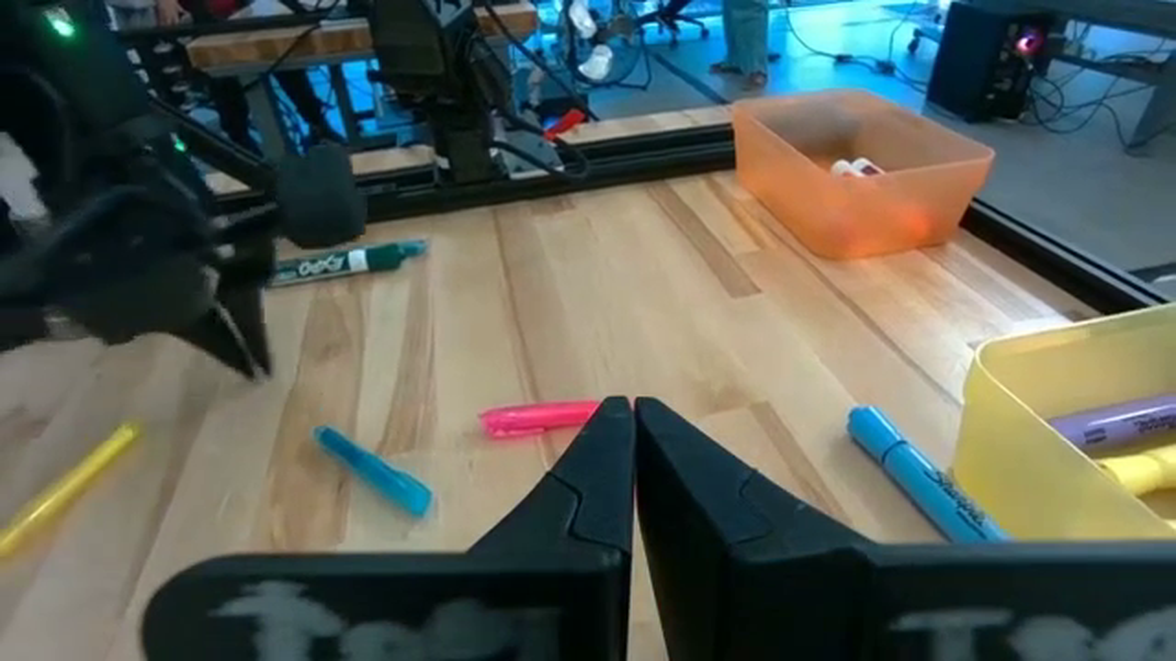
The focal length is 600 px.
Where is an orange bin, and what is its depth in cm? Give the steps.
Position in the image: (855, 217)
Edges: (742, 184), (991, 160)
Size in the image = √((991 − 742)² + (184 − 160)²) = 250 px
Physical size ≈ 18.4 cm
Depth = focal length × physical size / size in the image = 600 × 18.4 / 250 = 44.2 cm
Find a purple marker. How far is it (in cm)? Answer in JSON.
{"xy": [1099, 428], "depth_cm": 27.1}
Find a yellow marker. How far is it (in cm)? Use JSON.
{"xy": [46, 505], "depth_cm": 28.9}
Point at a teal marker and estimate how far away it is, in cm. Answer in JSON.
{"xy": [377, 257], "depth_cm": 45.1}
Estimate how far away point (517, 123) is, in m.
0.54
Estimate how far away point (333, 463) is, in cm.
30.3
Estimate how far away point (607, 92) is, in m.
3.49
